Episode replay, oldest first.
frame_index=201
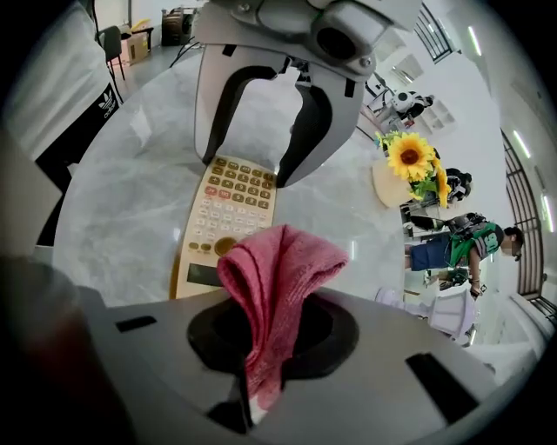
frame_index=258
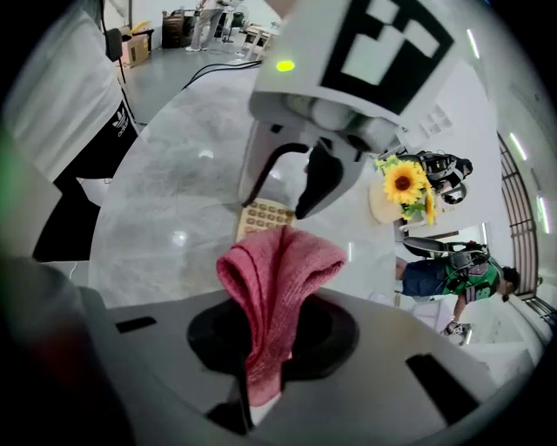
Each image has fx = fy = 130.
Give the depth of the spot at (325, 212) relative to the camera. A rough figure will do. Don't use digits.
Nine inches.
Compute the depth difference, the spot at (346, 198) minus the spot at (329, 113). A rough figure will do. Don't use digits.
Eight inches.
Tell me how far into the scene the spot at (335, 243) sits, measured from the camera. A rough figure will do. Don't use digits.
Nine inches.
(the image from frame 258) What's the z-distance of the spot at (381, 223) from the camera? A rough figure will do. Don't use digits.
Thirteen inches.
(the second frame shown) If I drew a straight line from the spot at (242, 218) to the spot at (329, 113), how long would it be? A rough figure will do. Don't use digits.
Five inches.
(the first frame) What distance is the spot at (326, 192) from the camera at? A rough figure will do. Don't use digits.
Eight inches.
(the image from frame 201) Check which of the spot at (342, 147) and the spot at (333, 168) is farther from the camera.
The spot at (342, 147).
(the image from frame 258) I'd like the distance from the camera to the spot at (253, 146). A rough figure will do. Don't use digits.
Four inches.
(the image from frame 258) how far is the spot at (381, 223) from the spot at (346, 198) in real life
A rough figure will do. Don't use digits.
Seven inches.
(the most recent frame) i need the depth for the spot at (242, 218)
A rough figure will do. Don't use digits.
Six inches.
